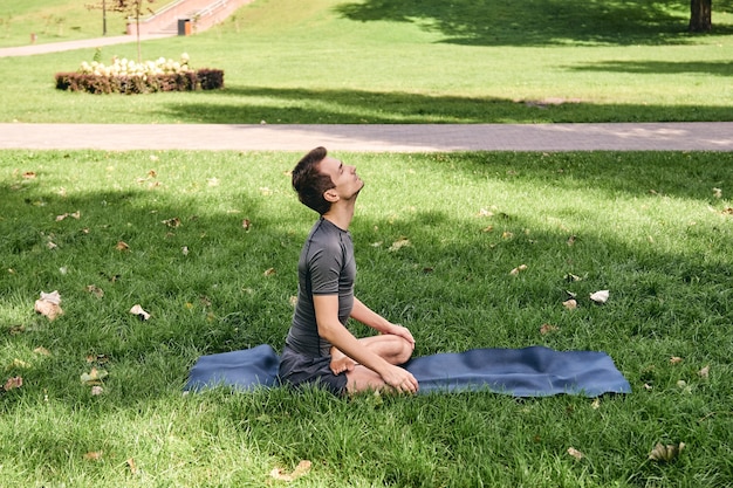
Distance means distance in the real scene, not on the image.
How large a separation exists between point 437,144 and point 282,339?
659 centimetres

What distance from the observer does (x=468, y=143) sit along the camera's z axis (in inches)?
408

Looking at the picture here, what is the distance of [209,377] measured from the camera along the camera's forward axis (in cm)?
354

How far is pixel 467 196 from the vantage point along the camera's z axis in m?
7.21

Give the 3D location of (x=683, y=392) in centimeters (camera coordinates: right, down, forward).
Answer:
(134, 63, 336)

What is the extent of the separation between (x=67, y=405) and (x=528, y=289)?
2.69 metres

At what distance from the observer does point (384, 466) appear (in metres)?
2.82

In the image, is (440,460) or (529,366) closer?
(440,460)

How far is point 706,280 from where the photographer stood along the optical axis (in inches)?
192

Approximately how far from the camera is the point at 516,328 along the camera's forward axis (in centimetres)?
421

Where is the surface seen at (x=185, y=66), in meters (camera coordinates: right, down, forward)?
(-4.39, -4.32, 19.25)

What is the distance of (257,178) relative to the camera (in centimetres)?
809

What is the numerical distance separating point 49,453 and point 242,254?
2748 millimetres

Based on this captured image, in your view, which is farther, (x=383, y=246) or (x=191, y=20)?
(x=191, y=20)

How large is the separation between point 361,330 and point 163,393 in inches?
47.8

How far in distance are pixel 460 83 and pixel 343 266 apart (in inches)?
651

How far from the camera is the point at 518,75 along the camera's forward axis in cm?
2098

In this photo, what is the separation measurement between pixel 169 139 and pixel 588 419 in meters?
8.89

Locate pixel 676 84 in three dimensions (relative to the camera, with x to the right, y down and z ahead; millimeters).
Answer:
(6929, -3563, 17750)

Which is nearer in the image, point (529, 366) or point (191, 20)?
point (529, 366)

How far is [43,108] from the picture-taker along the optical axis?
1479 cm

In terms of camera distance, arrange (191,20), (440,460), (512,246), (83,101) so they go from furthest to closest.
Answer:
(191,20) → (83,101) → (512,246) → (440,460)

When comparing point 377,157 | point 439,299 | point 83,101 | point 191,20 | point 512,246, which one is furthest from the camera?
point 191,20
